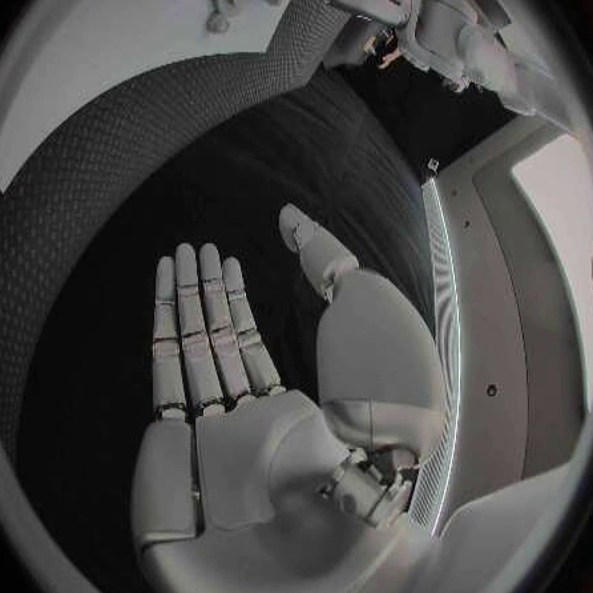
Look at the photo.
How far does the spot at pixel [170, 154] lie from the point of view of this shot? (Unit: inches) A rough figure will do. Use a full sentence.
Relative to the camera, the spot at pixel [170, 154] sits at a depth of 8in.
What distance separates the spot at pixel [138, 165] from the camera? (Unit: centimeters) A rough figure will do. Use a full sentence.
The camera sees the spot at pixel [138, 165] at a depth of 15cm.
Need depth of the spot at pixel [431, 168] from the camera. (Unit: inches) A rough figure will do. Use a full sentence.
The distance between the lens and the spot at pixel [431, 168] is 76in.
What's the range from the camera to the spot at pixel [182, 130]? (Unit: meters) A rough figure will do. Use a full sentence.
The camera is separated from the spot at pixel [182, 130] by 0.19m.
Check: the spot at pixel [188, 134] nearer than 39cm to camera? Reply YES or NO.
YES
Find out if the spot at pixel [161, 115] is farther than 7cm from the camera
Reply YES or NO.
YES
